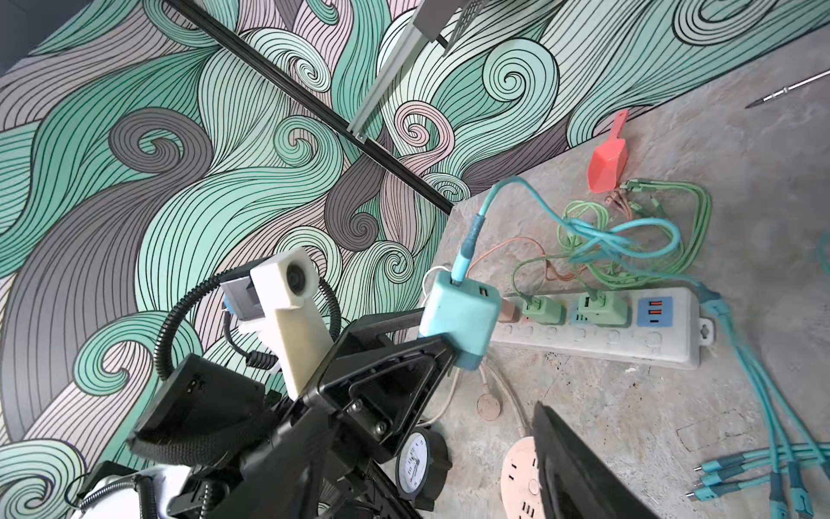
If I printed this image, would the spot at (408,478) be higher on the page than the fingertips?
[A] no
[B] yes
[A] no
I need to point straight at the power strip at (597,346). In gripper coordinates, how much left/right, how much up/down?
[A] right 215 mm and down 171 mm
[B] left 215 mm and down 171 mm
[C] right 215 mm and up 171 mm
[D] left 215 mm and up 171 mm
[A] right 215 mm and down 171 mm
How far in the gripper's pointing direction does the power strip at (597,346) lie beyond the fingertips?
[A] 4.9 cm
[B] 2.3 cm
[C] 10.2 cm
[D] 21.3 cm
[D] 21.3 cm
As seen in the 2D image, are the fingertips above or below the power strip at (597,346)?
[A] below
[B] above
[A] below
